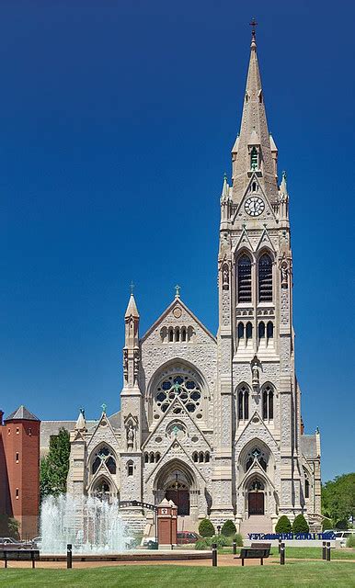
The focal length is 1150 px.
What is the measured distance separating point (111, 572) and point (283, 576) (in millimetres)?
6562

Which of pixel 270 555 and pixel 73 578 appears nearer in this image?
pixel 73 578

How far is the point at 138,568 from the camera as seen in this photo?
45.5m

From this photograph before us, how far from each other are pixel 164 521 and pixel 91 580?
35.5 metres

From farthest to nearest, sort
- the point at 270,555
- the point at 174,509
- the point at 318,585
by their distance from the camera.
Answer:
the point at 174,509, the point at 270,555, the point at 318,585

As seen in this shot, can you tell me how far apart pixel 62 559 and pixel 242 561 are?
800cm

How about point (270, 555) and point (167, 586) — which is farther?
point (270, 555)

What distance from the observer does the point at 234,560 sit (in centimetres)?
5231

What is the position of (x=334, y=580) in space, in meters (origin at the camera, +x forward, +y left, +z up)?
(39.81, -5.41, -9.88)

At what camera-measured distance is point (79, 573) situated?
1676 inches

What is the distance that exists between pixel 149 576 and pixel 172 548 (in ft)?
98.9

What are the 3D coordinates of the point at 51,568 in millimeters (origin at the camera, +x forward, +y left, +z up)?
(45969, 5034, -10928)

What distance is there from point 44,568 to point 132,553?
11.1 metres

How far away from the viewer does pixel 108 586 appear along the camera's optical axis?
37812mm

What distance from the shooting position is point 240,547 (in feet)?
241

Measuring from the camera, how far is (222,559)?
5331 centimetres

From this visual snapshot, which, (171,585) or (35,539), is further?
(35,539)

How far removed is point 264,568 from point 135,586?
9173 mm

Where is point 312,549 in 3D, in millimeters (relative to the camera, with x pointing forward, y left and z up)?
(68938, -8043, -15290)

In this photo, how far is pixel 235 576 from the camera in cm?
4134

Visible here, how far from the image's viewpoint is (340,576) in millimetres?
41312

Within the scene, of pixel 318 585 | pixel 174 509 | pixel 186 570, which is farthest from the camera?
pixel 174 509

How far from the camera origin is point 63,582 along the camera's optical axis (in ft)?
128
